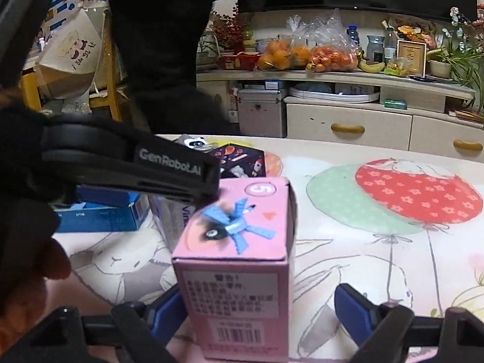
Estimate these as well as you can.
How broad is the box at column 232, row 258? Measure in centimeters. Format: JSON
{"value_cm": 4.0}

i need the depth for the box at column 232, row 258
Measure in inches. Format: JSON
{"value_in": 3.8}

